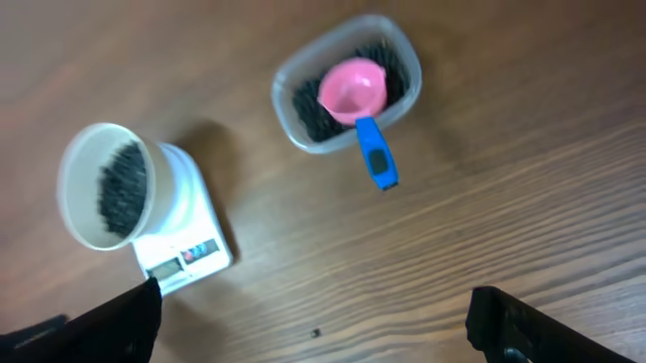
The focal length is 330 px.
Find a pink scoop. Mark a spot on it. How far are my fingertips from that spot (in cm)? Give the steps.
Where the fingertips would meet: at (318, 301), depth ≈ 9.5 cm
Pink scoop: at (353, 85), depth ≈ 38.0 cm
Forward = object depth − fingertip depth = 38.0 − 9.5 = 28.5 cm
Right of the fingertips ≈ 4.0 cm
Down from the fingertips ≈ -14.6 cm
Distance = √(forward² + right² + down²) = √(28.5² + 4.0² + (-14.6)²) = 32.3 cm
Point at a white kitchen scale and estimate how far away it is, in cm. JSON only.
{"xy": [183, 252], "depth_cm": 48.2}
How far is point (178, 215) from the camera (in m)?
0.469
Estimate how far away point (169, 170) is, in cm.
44.7
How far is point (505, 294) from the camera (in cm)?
8.3
